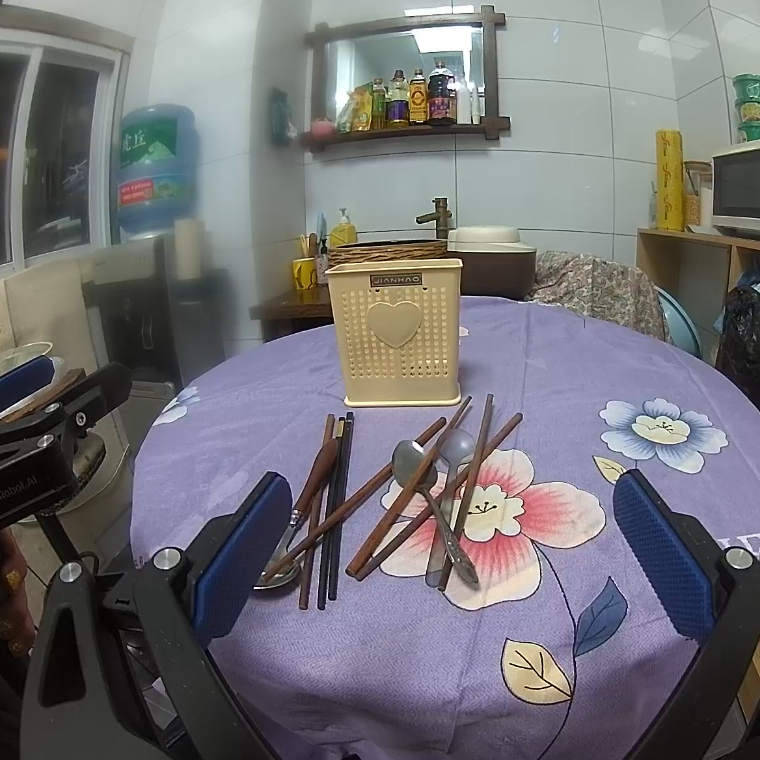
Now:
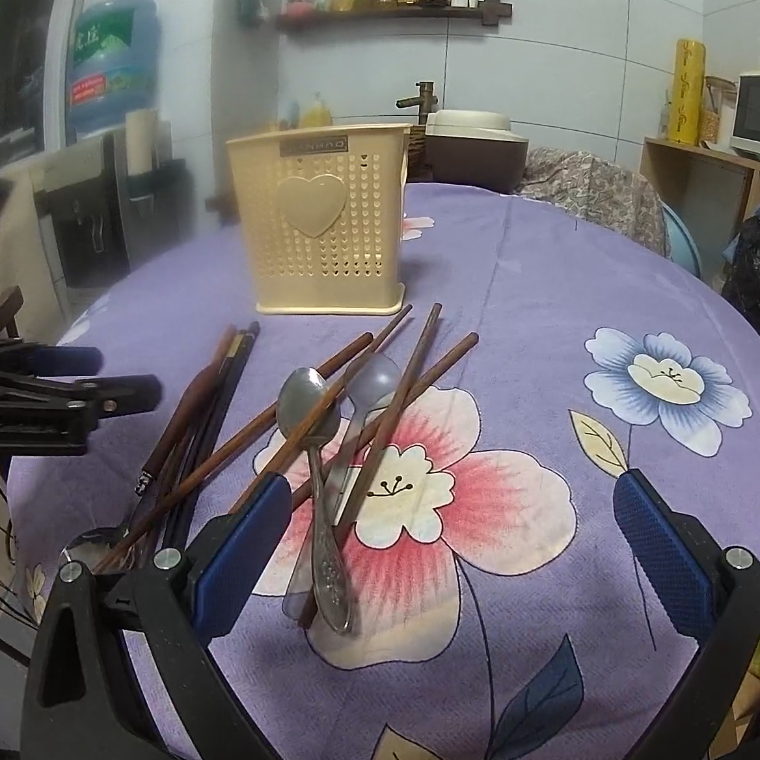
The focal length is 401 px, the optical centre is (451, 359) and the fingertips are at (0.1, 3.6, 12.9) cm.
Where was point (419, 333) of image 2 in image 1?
[481, 414]
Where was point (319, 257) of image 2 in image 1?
[399, 363]
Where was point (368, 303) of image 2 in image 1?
[437, 397]
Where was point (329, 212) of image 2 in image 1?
[409, 329]
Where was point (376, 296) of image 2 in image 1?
[443, 391]
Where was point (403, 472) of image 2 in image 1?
[489, 499]
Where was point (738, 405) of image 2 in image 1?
[717, 439]
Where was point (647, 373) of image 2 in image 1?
[646, 427]
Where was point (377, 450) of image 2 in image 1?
[469, 488]
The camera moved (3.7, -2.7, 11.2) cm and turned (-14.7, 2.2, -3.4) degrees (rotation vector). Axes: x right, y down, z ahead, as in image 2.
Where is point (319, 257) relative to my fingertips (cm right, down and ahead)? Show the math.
In image 1: (399, 363)
Lens distortion: too large to triangulate
Depth by eye ≈ 29.9 cm
Right of the camera ≈ -10.5 cm
Down from the camera ≈ -8.1 cm
Offset = (right, down, depth) − fingertips = (-10.5, -8.1, 29.9) − (0.1, 3.6, 12.9) = (-10.6, -11.7, 17.0) cm
Would closing now pinch that exact spot? no
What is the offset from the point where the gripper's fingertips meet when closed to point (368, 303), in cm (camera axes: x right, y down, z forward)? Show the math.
In image 1: (437, 397)
Lens distortion: small
With the camera's turn undone = (437, 397) rotated by (14.7, -2.2, 3.4) degrees = (422, 292)
Shift in x = 422 − 368 = 54 px
Pixels from centre = 422 − 451 = -29 px
Depth = (focal length × move right − pixels from centre × move ahead) ÷ shift = (401 × 3.7 − (-29) × 11.2) ÷ 54 = (1483.7 − (-324.8)) ÷ 54 = 1808.5 ÷ 54 = 33.5 cm
Right of the camera ≈ -7.0 cm
Down from the camera ≈ -4.8 cm
Offset = (right, down, depth) − fingertips = (-7.0, -4.8, 33.5) − (0.1, 3.6, 12.9) = (-7.1, -8.4, 20.6) cm
Would closing now pinch that exact spot? no
